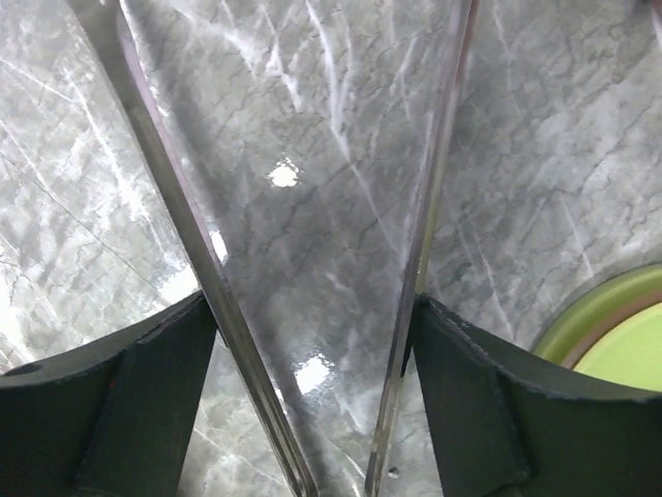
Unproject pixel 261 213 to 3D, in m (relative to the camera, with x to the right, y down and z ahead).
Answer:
(-0.025, -0.014, 0.147)

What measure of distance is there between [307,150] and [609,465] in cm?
11.8

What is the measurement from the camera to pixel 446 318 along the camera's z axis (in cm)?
11.4

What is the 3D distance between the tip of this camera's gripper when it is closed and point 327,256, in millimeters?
17

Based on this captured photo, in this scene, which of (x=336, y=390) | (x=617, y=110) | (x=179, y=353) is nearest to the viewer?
(x=179, y=353)

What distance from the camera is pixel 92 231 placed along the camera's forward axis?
5.96 inches

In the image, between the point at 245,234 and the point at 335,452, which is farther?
the point at 335,452

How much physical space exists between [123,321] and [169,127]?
0.078m

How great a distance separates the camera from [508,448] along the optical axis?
6.9 centimetres

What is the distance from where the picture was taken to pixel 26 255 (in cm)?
15.5

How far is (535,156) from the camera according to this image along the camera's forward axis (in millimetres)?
139

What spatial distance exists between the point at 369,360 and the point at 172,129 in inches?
4.44

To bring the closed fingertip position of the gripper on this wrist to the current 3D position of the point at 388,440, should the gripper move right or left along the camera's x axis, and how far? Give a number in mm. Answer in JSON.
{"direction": "right", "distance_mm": 30}

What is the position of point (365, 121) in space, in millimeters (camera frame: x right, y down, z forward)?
(12, -44, 138)

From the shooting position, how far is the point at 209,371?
0.537 ft

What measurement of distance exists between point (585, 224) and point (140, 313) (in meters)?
0.170

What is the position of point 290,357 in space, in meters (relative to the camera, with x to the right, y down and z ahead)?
(-0.016, 0.042, 0.161)

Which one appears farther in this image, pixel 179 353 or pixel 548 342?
pixel 548 342

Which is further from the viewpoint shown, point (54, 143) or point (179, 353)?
point (54, 143)

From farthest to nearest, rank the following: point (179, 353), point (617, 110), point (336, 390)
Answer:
point (336, 390)
point (617, 110)
point (179, 353)

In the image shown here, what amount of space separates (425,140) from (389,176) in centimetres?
1.7

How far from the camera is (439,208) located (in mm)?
144

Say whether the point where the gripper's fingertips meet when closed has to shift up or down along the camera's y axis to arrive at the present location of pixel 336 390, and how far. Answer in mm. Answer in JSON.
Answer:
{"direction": "down", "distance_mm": 39}

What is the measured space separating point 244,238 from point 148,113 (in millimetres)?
54

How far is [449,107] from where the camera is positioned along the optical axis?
0.136 metres

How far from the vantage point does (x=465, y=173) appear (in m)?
0.141

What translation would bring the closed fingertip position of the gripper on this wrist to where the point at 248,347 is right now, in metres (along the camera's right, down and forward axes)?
(-0.026, 0.020, 0.011)
